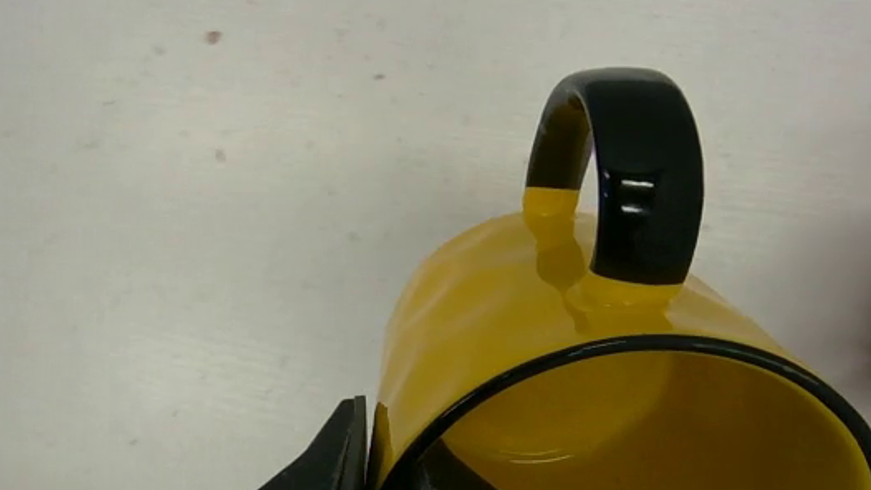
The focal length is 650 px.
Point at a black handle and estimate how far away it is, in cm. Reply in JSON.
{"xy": [630, 113], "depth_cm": 9.5}
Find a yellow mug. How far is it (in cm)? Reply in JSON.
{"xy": [593, 381], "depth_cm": 16.4}
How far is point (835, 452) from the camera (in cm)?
11.0
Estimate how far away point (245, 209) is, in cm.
26.8
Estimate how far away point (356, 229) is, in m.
0.261
